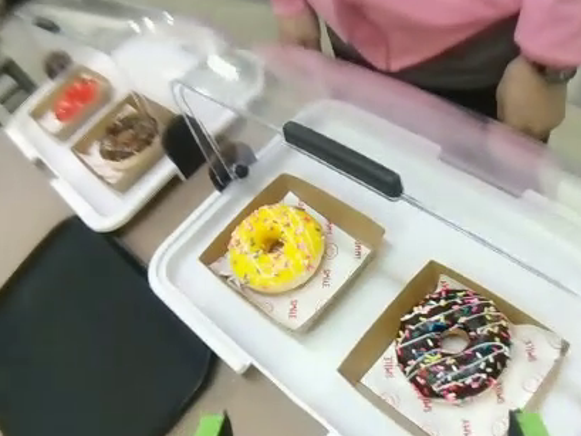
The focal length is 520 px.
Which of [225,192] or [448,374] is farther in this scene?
[225,192]

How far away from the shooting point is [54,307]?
24.90 inches

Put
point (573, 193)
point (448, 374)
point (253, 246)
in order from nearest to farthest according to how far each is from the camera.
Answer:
point (573, 193)
point (448, 374)
point (253, 246)

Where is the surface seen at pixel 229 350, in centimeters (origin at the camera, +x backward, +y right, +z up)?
(-46.5, -5.8, -12.0)

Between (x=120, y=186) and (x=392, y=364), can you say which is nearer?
(x=392, y=364)

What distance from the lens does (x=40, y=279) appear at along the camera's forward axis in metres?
0.67

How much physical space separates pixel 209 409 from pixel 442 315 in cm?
23.6

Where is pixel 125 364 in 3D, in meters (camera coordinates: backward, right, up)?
(-0.538, -0.185, -0.157)

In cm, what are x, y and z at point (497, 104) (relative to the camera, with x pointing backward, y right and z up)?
(-59.9, 25.3, 14.6)

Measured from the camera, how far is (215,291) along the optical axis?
52.7 cm

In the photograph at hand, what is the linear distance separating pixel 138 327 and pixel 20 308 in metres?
0.23

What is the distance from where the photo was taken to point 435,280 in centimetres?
42.3

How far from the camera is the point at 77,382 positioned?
0.55 meters

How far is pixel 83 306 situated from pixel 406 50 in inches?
20.01

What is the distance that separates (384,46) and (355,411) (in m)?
0.44

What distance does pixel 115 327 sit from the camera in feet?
1.89

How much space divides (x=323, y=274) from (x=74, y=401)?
32.3 centimetres

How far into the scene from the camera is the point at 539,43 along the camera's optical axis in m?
0.48

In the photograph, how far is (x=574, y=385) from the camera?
331mm

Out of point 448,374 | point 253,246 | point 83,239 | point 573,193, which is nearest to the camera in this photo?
point 573,193

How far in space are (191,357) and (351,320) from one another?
0.571ft

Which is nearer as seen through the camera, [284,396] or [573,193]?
[573,193]

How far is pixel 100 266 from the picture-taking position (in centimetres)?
64.1
